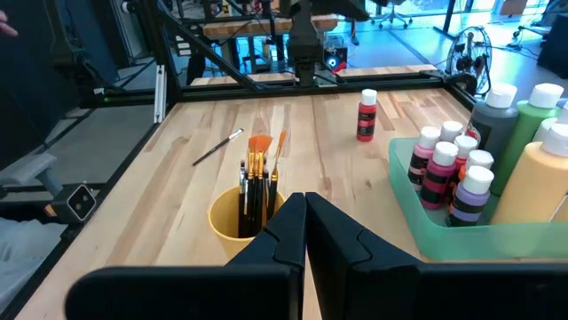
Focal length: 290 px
does the red bottle located at (366, 116) sit closer to the lens than the cup located at (232, 225) does
Answer:
no
does the spot at (287, 159) sit closer to the lens than the tray located at (461, 239) does
Answer:
no
does the orange-tipped brushes located at (257, 181) sit closer to the lens than the spot at (511, 52) does
Answer:
yes
does the spot at (176, 118) sit closer to the lens than the spot at (463, 234) does
Answer:
no
does the spot at (51, 103) sit closer to the lens than the spot at (219, 250) does
Answer:
no
